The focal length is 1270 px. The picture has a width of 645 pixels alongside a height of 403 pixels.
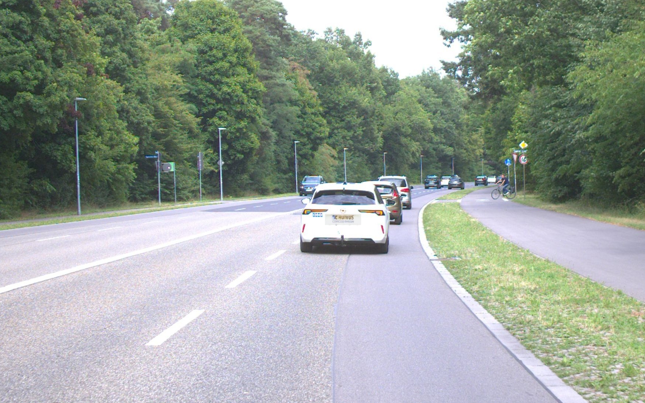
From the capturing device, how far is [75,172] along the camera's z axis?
62.8 meters

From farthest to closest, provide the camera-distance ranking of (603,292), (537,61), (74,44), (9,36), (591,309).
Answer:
(537,61) > (74,44) > (9,36) > (603,292) > (591,309)

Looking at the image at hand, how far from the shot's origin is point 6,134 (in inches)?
1998

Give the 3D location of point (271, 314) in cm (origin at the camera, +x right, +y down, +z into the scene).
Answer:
(-57, 124, 1395)

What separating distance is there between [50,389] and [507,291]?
29.8 ft

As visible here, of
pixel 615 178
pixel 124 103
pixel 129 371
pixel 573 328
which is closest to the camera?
pixel 129 371

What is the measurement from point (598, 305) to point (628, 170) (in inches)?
1247

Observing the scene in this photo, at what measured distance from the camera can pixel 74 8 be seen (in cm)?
5291

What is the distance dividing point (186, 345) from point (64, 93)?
132 ft

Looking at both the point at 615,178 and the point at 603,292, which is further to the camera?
the point at 615,178

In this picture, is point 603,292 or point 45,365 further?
point 603,292

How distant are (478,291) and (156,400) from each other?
9.13 metres

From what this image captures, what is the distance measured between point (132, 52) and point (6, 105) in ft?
89.6

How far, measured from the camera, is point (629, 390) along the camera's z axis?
356 inches

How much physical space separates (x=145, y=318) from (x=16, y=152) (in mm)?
48938

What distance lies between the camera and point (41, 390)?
29.0ft

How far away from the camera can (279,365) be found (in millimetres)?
10177

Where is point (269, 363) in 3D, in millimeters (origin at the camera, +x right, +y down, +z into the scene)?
(-431, 1303, 10263)

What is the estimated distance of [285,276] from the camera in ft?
63.9

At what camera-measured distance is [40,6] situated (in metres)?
52.0

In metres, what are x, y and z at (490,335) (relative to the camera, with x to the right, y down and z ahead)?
(1.64, 1.30, 12.39)

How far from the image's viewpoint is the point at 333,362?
34.0 feet

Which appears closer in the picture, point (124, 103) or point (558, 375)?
point (558, 375)
